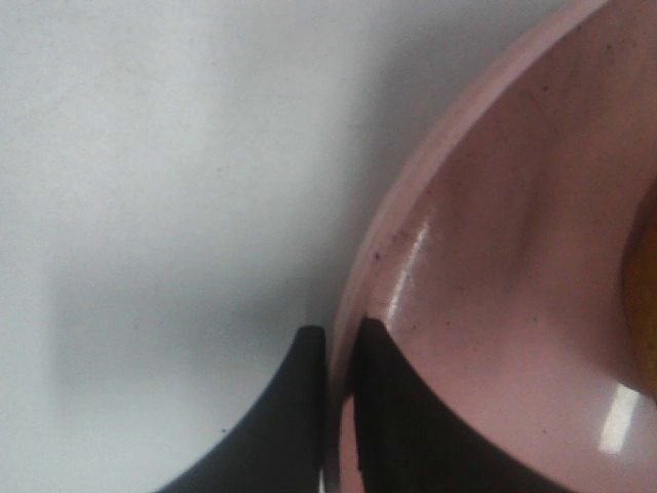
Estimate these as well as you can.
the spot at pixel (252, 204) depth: 4.4 inches
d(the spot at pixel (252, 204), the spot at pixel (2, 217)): 1.9 inches
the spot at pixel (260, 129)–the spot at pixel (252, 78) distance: 0.4 inches
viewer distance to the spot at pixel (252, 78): 4.0 inches
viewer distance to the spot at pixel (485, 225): 4.4 inches
